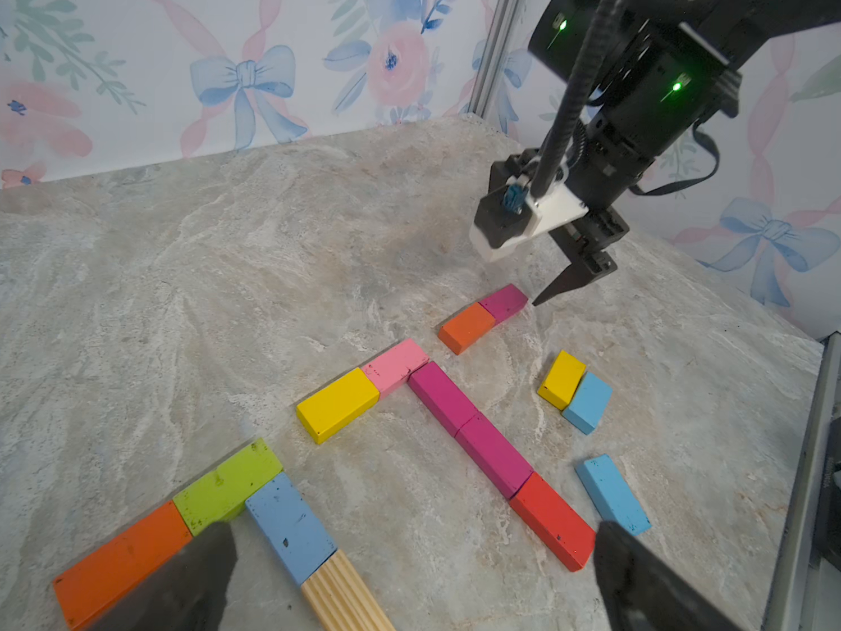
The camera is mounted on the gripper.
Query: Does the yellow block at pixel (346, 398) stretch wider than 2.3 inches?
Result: no
